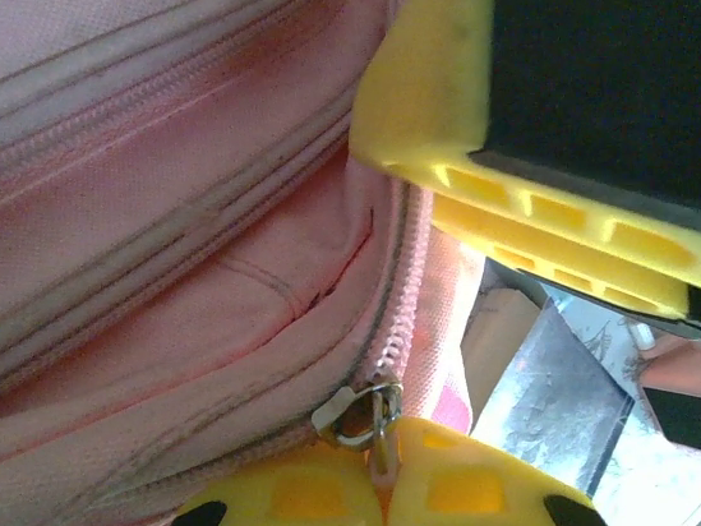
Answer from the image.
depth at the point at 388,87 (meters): 0.068
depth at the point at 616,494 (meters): 0.313
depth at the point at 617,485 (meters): 0.314
